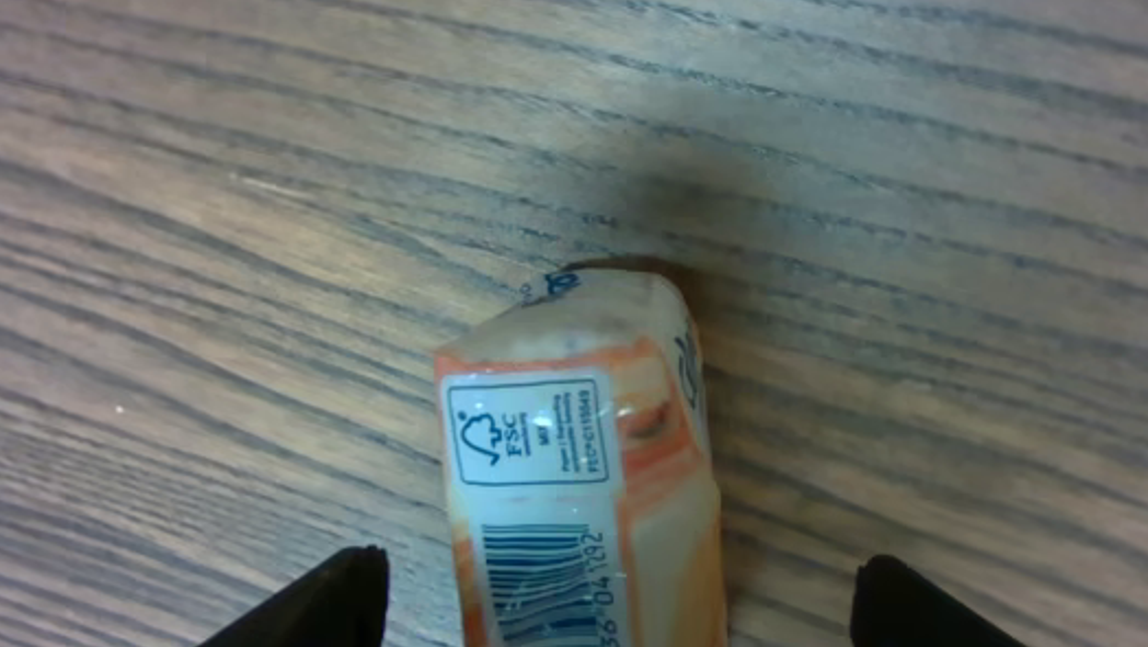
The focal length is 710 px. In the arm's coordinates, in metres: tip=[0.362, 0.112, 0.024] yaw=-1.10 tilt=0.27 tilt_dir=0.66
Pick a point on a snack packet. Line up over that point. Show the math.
Snack packet: pixel (570, 387)
Spot straight below the gripper: (618, 590)
Offset right in the image ≈ -0.004 m
Offset up in the image ≈ 0.032 m
Image right, in the arm's axes = (cos(yaw), sin(yaw)) = (cos(-1.10), sin(-1.10)) = (0.454, -0.891)
Image up, in the arm's axes = (-sin(yaw), cos(yaw)) = (0.891, 0.454)
Move = offset right × image right + offset up × image up = -0.004 × (0.454, -0.891) + 0.032 × (0.891, 0.454) = (0.027, 0.018) m
Goal = tip + move = (0.362, 0.112) + (0.027, 0.018) = (0.389, 0.130) m
Distance to move = √(0.027² + 0.018²) = 0.032 m
Lined up to begin with (within 0.02 m)? 0.032 ≥ 0.02, so no
